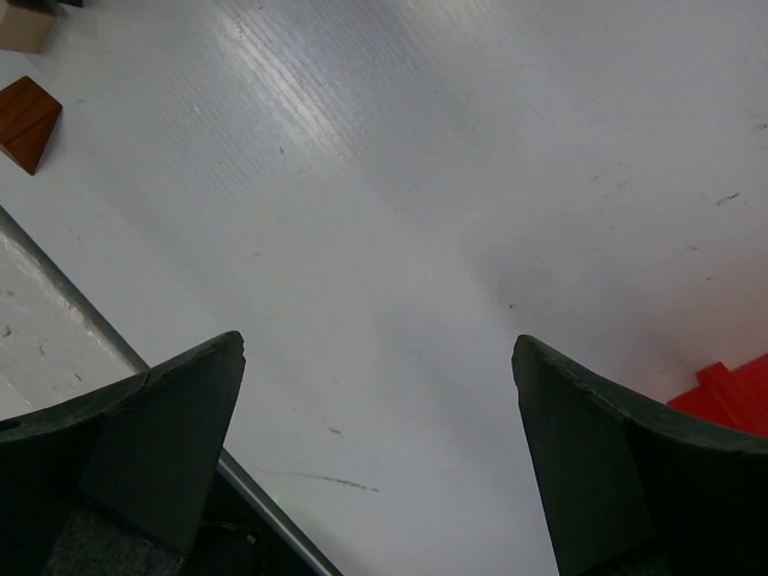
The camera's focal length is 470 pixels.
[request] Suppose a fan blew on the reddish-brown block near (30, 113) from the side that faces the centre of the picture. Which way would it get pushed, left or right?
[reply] left
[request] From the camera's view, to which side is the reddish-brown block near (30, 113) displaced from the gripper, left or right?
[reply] left
